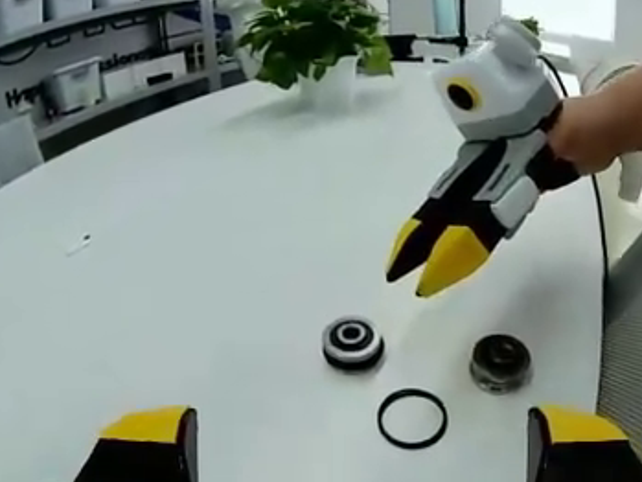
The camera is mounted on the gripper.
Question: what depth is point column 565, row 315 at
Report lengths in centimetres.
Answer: Point column 565, row 315 sits about 27.9 centimetres away.

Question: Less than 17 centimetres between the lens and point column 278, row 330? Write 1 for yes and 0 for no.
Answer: 0

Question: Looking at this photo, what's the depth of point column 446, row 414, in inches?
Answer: 8.8 inches, roughly.

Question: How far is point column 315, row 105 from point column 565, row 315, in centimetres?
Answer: About 77.5 centimetres.

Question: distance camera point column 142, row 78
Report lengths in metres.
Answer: I'd say 2.239 metres.

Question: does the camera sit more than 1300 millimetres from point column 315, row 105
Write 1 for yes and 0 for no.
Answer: 0

